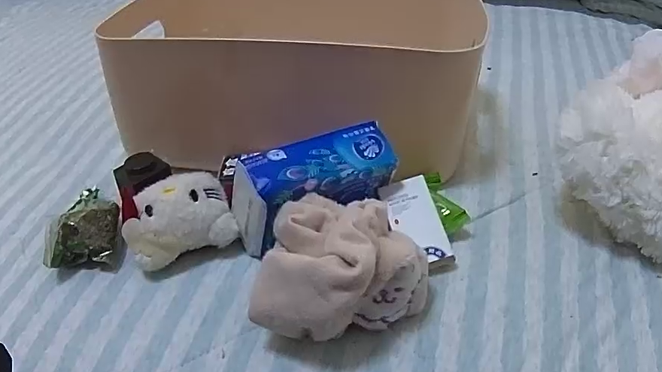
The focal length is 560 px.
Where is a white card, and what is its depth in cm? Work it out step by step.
Position in the image: (421, 219)
Edges: (400, 181), (437, 271)
Size in pixels = sqrt((437 - 400)^2 + (271 - 181)^2) = 97 px
Actual size ≈ 6.1 cm
Depth = focal length * actual size / size in pixels = 560 * 6.1 / 97 = 35.2 cm
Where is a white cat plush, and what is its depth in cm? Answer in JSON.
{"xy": [184, 215], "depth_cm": 32.1}
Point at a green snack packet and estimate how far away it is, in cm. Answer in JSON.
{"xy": [83, 237], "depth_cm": 32.0}
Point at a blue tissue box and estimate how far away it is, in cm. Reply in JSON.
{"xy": [312, 177], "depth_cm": 30.9}
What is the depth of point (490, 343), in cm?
30.8
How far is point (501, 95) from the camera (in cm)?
53.7
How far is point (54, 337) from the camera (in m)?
0.29
